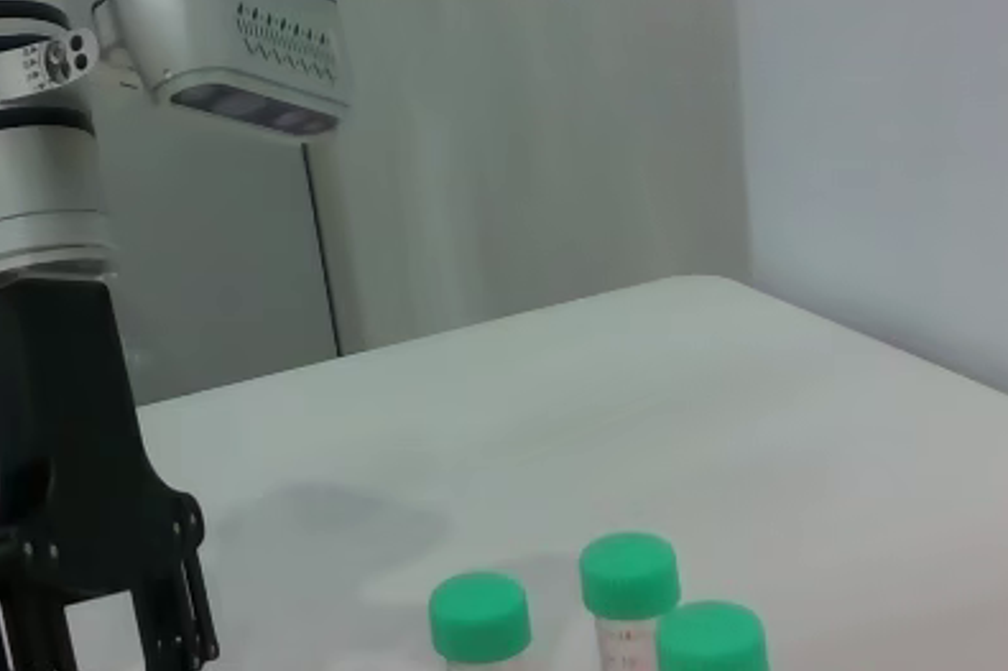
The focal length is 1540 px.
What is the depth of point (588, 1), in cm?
122.4
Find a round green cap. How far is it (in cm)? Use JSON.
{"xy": [478, 611], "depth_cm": 31.5}
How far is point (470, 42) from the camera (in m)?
1.461
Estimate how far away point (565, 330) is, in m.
0.837
